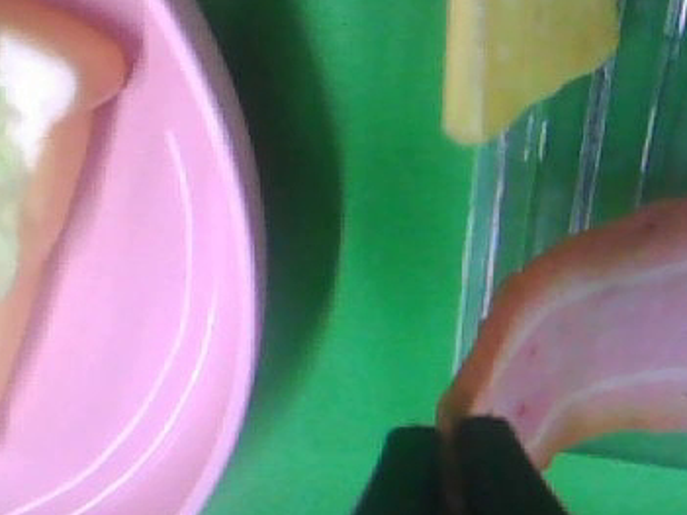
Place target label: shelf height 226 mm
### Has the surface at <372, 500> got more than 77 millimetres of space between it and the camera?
yep

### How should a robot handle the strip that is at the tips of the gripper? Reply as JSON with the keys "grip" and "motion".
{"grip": "gentle pinch near one end, without squeezing hard", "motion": "lift slowly and keep it clear of nearby items"}

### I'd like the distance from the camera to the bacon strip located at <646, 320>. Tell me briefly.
Somewhere near 164 millimetres.

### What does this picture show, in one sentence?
A dark gripper holds a strip that looks like bacon over a clear ridged tray with a yellow piece on it, while a pink dish holding a brownish item with a white and pale green top sits to the left on a green surface.

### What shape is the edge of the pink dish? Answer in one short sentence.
The edge of the pink dish is smoothly curved.

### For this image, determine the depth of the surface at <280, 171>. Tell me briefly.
Estimated at 195 millimetres.

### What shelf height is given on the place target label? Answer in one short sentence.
The label gives a shelf height of 226 mm.

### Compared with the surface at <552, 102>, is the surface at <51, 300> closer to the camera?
nope

